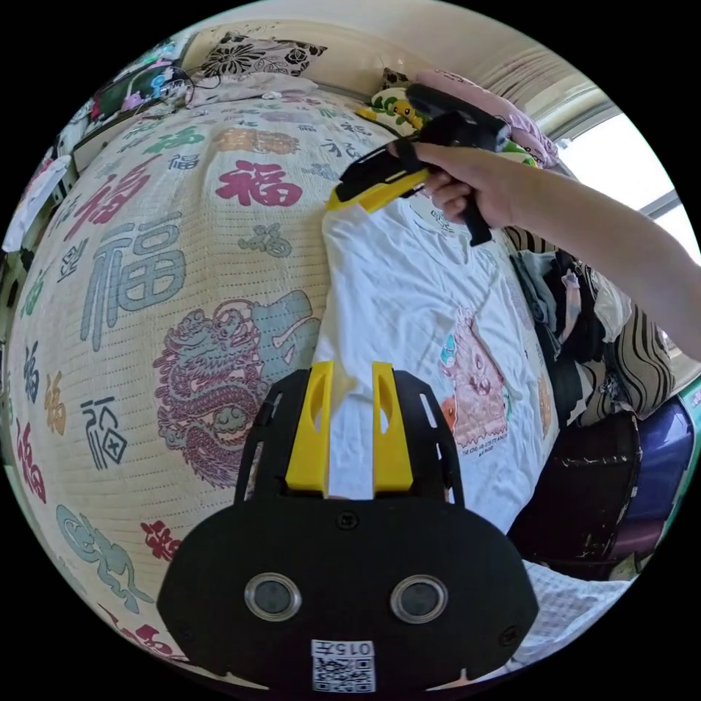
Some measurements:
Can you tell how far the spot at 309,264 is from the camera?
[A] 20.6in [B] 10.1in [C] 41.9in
[B] 10.1in

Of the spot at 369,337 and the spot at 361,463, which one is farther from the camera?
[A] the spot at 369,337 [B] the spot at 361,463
[A] the spot at 369,337

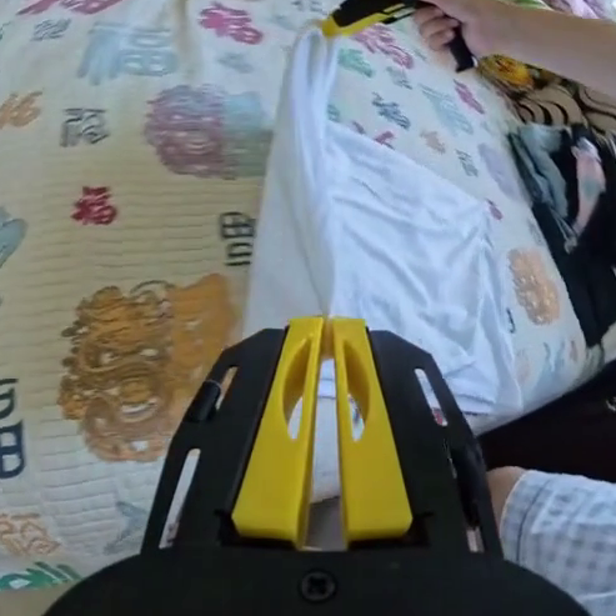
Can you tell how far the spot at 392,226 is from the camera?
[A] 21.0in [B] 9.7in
[A] 21.0in

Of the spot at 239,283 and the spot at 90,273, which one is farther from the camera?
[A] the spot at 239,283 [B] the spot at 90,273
[A] the spot at 239,283

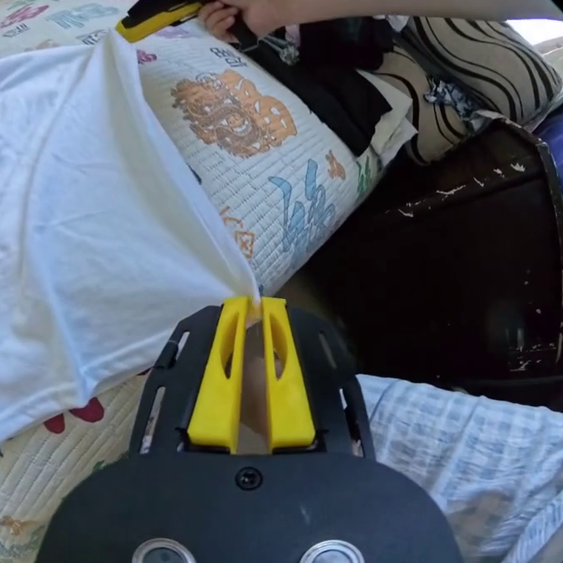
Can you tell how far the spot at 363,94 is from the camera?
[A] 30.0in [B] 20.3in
[B] 20.3in

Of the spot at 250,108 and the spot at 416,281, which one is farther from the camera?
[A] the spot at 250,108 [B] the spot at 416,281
[B] the spot at 416,281

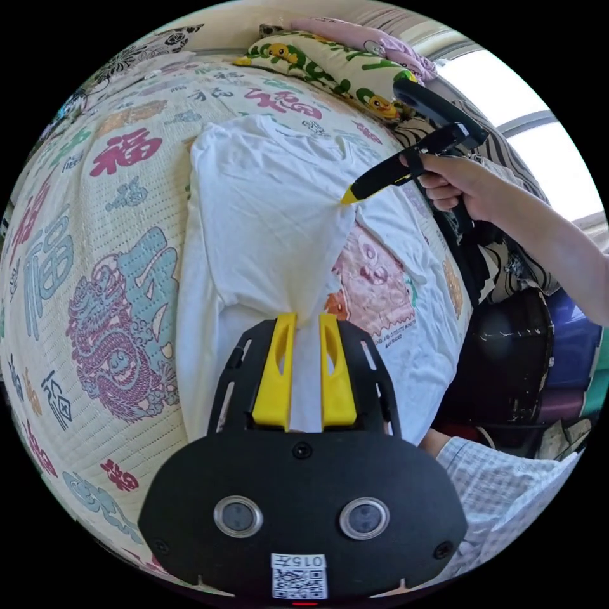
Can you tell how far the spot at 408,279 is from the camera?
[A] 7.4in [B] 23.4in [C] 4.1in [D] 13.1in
[D] 13.1in

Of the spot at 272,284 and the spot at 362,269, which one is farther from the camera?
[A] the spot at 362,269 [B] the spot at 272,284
[A] the spot at 362,269

